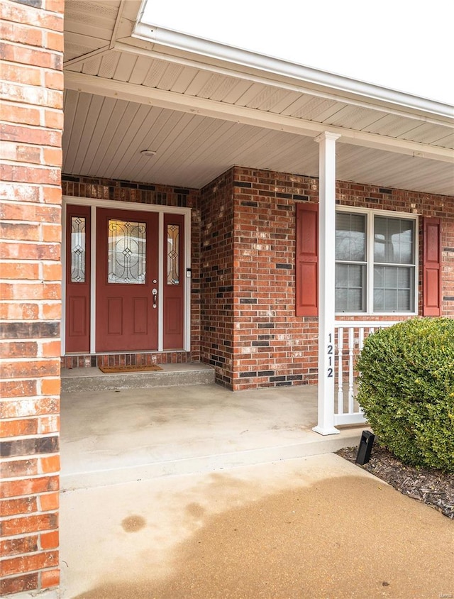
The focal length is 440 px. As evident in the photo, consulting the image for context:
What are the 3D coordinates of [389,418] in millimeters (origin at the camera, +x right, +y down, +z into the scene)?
(1110, 814, 3016)

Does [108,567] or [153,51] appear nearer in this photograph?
[108,567]

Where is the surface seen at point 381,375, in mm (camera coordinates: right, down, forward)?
(1079, 526, 3064)

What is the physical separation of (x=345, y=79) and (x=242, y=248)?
239 cm

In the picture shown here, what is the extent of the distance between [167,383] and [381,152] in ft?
11.6

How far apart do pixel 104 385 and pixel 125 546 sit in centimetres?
307

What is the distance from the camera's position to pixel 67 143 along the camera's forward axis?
14.3 ft

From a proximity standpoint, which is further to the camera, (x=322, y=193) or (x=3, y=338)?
(x=322, y=193)

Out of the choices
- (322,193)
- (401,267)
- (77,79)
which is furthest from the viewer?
(401,267)

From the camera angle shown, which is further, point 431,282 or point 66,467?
point 431,282

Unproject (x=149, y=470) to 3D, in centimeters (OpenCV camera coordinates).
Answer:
(-50, 110, 284)

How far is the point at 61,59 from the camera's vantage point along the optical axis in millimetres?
1600

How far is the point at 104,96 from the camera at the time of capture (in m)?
3.11

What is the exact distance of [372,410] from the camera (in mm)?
3168

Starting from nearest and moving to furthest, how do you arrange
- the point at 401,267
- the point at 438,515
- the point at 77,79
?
the point at 438,515, the point at 77,79, the point at 401,267

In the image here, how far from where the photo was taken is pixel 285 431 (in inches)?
140

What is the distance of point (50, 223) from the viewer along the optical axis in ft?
5.16

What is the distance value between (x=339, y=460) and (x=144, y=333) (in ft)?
10.9

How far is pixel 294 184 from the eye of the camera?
5.49 m

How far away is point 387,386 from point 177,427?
66.1 inches

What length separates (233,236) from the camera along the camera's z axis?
5.15 meters

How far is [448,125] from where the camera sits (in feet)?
11.9

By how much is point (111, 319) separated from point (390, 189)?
165 inches
